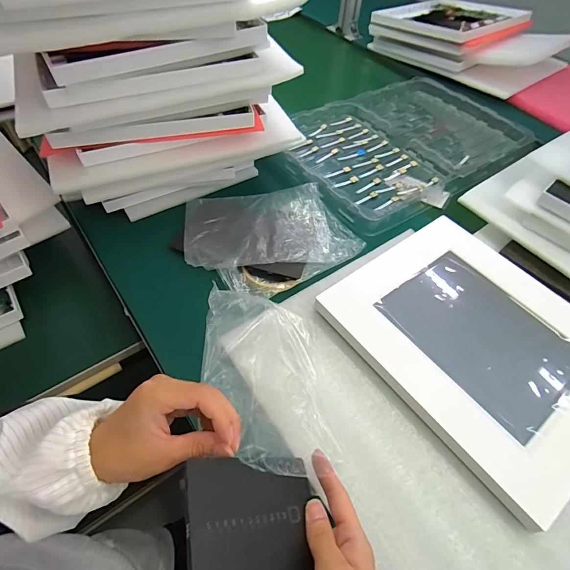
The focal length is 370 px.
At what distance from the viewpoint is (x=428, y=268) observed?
1.580 ft

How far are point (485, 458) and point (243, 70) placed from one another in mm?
507

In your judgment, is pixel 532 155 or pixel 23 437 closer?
pixel 23 437

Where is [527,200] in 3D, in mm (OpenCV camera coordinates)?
(339, -119, 520)

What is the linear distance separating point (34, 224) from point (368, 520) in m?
0.527

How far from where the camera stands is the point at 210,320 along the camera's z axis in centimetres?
36.2

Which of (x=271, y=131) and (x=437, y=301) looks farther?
(x=271, y=131)

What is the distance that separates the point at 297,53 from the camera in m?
1.057

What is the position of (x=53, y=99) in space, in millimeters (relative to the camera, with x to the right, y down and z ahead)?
(-250, -201, 401)

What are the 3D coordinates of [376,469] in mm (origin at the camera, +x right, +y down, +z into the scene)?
(89, 179, 361)

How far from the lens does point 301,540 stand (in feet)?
0.916

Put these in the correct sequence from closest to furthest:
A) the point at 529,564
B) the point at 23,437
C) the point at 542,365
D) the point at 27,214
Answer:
the point at 23,437 → the point at 529,564 → the point at 542,365 → the point at 27,214

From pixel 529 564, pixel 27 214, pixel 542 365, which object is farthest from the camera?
pixel 27 214

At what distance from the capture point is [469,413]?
1.258 ft

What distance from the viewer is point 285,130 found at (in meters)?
0.520

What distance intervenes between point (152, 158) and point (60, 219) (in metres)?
0.158

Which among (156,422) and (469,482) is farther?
(469,482)

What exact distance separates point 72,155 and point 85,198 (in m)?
0.052

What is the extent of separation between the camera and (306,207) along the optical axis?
21.95 inches

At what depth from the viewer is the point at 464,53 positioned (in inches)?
31.65

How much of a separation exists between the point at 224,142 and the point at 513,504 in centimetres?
51.5

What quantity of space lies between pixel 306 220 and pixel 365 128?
0.312 m

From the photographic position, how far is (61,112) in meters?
0.405
